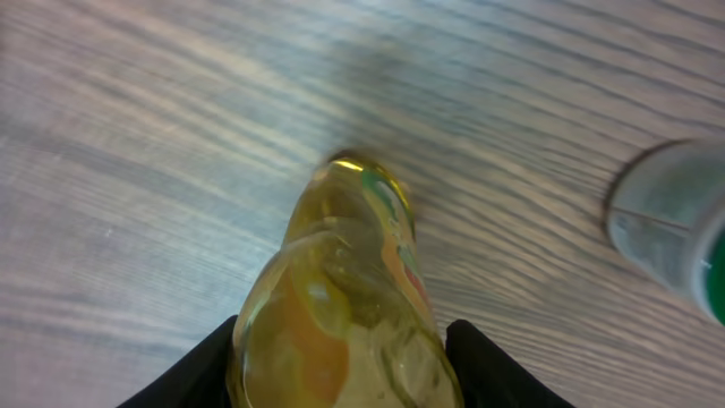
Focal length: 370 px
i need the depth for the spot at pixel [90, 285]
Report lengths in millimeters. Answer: 211 millimeters.
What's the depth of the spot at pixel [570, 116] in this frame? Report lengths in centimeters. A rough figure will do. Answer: 17 centimeters.
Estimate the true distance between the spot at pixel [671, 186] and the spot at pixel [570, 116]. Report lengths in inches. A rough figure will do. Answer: 2 inches.
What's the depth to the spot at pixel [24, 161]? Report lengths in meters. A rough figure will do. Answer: 0.19 meters.
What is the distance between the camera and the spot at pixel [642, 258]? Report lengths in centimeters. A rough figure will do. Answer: 16 centimeters.
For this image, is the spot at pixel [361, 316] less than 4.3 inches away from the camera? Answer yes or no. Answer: Yes.
